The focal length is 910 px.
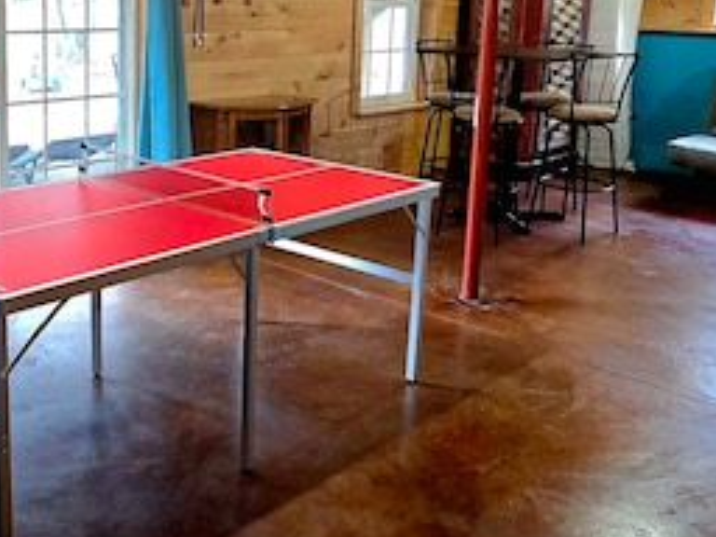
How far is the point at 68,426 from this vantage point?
3.00 m

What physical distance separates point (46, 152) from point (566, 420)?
9.34 feet

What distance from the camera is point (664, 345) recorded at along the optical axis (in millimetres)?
4208

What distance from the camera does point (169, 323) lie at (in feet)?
13.1

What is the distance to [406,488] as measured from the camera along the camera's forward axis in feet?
9.39

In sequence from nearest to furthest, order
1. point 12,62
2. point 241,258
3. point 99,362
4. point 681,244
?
1. point 241,258
2. point 99,362
3. point 12,62
4. point 681,244

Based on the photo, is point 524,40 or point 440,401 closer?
point 440,401

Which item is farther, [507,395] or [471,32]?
[471,32]

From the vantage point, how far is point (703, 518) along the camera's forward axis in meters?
2.90

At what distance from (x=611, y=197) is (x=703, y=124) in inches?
53.5

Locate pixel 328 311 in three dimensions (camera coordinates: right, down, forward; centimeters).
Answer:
(-15, 19, 429)

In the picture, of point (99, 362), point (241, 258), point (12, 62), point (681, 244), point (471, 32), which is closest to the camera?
point (241, 258)

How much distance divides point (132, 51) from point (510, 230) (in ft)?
8.54

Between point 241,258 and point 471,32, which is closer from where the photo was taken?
point 241,258

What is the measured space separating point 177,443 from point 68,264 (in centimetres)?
95

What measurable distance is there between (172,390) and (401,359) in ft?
3.17

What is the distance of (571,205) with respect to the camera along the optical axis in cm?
675

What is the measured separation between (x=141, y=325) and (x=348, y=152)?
302cm

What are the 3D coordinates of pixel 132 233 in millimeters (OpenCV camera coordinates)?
(-648, -98, 2542)

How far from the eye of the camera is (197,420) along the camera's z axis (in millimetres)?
3136

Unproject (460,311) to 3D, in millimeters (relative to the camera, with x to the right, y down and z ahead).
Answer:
(445, 186, 4424)

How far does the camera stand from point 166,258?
2352 millimetres

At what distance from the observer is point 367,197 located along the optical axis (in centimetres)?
313
